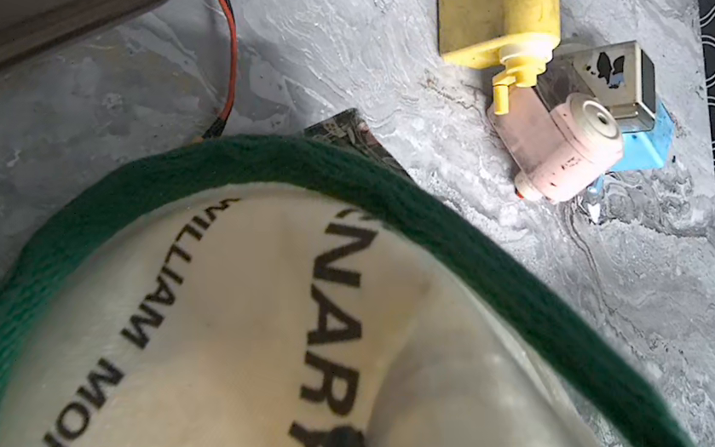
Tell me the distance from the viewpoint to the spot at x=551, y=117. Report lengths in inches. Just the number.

15.8

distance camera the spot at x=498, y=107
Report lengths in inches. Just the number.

16.7

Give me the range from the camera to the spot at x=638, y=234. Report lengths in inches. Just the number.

23.3

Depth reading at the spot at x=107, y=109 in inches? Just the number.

11.0

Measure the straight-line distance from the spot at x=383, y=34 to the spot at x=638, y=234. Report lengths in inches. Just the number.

14.6

